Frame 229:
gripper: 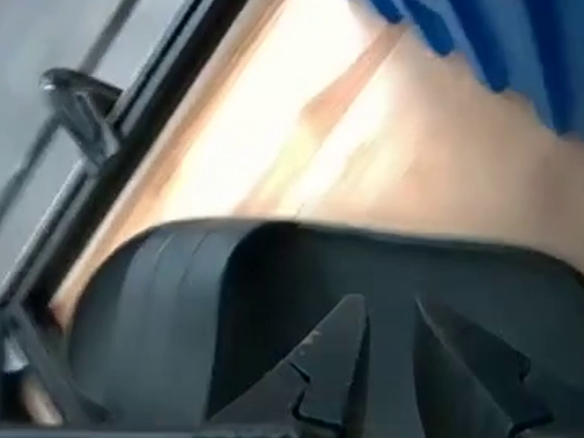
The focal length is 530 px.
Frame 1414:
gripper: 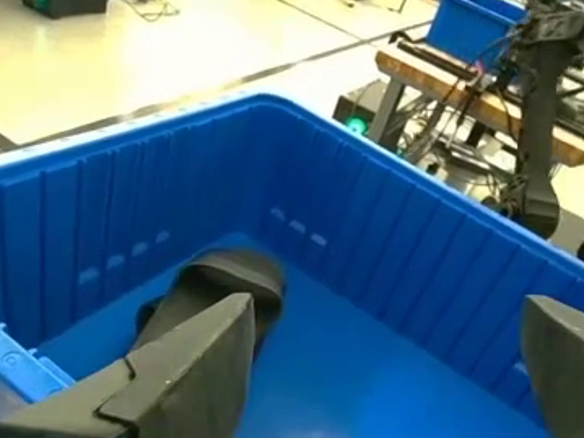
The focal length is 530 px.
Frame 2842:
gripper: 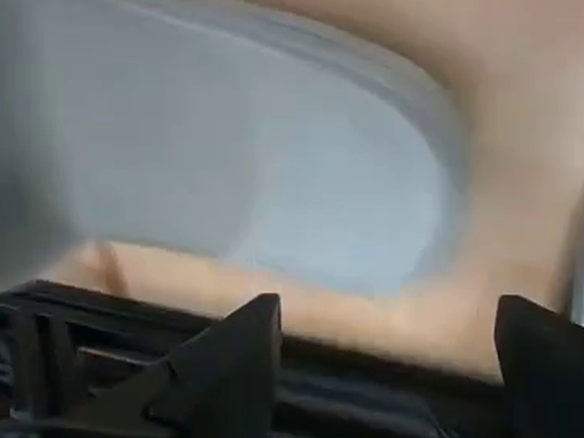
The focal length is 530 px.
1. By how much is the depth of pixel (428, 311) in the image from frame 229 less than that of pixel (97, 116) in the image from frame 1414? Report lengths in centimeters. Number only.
251.1
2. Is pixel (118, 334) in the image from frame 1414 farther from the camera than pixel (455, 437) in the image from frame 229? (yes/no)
Yes.
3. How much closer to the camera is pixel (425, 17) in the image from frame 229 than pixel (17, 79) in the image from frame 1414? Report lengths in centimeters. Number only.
248.9
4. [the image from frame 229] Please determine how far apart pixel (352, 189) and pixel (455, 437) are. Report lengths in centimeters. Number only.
17.7
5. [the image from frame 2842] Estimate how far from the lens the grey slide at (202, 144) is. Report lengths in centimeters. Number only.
17.0
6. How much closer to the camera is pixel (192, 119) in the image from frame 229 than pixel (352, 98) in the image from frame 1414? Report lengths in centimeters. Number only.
207.9
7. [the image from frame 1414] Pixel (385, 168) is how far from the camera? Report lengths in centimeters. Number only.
57.9
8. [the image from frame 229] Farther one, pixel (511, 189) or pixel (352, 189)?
pixel (352, 189)
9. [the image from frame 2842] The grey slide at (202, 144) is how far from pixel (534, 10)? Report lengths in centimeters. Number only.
10.3
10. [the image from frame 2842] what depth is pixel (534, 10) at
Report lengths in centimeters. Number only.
13.2
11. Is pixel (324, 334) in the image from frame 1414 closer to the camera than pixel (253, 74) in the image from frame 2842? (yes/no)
No.
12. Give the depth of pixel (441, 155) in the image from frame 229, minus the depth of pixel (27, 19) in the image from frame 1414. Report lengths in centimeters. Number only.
-302.4
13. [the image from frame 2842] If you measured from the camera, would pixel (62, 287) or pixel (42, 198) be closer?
pixel (42, 198)
